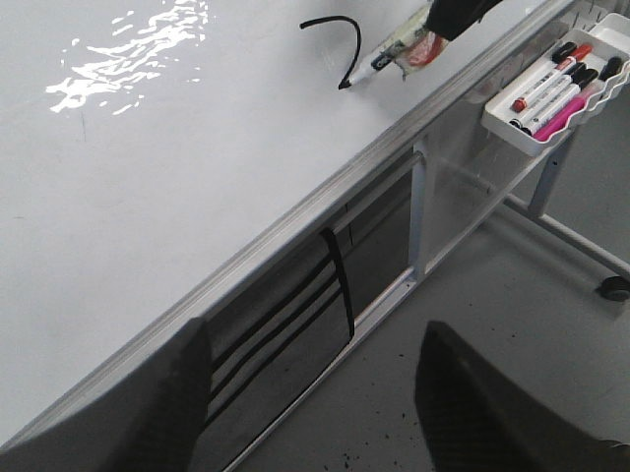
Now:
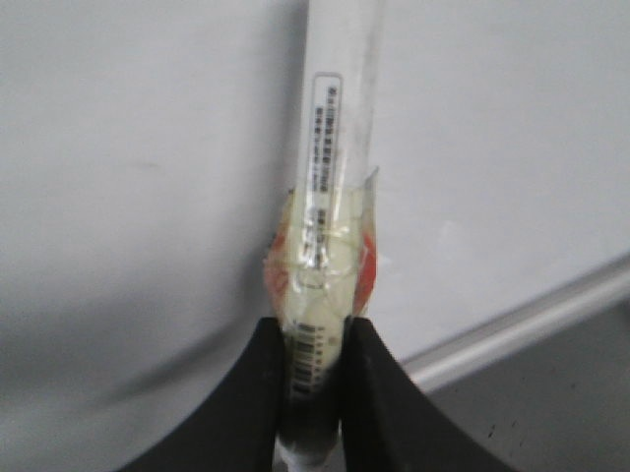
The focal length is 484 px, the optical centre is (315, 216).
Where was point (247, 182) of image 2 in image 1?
[67, 214]
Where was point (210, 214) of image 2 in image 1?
[54, 234]
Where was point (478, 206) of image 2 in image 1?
[202, 192]
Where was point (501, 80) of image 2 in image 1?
[177, 132]
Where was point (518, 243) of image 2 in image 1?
[239, 204]
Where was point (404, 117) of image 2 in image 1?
[134, 162]
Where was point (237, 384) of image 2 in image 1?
on the gripper
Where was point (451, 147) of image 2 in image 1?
[168, 168]
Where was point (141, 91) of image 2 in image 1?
[1, 189]
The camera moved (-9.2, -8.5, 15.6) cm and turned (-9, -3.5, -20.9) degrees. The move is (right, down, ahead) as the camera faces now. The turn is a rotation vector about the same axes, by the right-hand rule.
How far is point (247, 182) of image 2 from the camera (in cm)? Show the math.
Same point in image 1: (67, 214)
Lens distortion: small
Without the rotation = (67, 214) rotated by (9, 3.5, 20.9) degrees = (127, 56)
Parallax in y = 56 − 182 = -126 px
Pixels from centre = 56 − 216 = -160 px
Depth = (focal length × move down − pixels from centre × move ahead) ÷ parallax = (484 × (-8.5) − (-160) × 15.6) ÷ (-126) = (-4114 − (-2496)) ÷ (-126) = -1618 ÷ (-126) = 12.8 cm
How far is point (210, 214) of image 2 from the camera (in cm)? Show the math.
Same point in image 1: (54, 234)
Lens distortion: small
Without the rotation = (54, 234) rotated by (9, 3.5, 20.9) degrees = (110, 71)
Parallax in y = 71 − 214 = -143 px
Pixels from centre = 71 − 216 = -145 px
Depth = (focal length × move down − pixels from centre × move ahead) ÷ parallax = (484 × (-8.5) − (-145) × 15.6) ÷ (-143) = (-4114 − (-2262)) ÷ (-143) = -1852 ÷ (-143) = 13.0 cm
